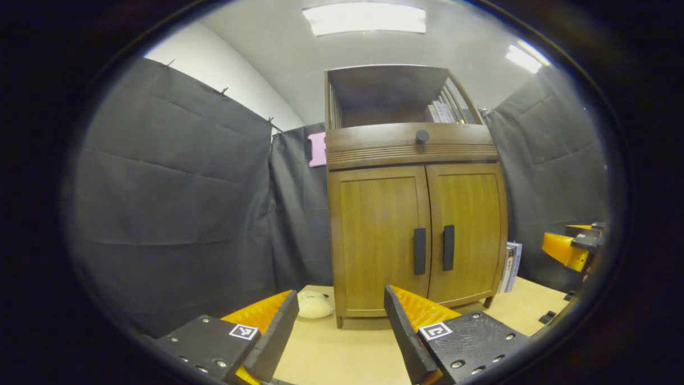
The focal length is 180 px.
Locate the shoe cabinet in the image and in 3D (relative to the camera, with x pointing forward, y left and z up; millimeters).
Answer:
(416, 219), at (437, -193, -78)

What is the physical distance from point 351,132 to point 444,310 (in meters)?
0.516

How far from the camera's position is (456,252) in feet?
1.221

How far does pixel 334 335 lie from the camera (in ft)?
1.435

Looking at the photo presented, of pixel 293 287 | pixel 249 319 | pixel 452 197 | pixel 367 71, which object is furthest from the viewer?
pixel 293 287

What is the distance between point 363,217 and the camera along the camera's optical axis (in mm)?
459

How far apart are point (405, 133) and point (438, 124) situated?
0.113 m

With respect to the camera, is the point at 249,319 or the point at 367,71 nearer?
the point at 249,319

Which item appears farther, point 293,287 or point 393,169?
point 293,287

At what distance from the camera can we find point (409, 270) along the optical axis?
416 mm

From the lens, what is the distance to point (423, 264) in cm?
39.5

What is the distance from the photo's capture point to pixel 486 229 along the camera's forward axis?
0.350 metres

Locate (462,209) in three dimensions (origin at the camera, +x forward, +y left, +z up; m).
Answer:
(0.387, -0.308, -0.047)

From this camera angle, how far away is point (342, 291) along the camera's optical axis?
435 mm

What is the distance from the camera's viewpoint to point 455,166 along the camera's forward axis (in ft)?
1.348

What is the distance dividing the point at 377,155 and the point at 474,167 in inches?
10.91

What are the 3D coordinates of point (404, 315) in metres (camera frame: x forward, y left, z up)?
(0.085, -0.041, -0.089)

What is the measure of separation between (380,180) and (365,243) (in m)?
0.189
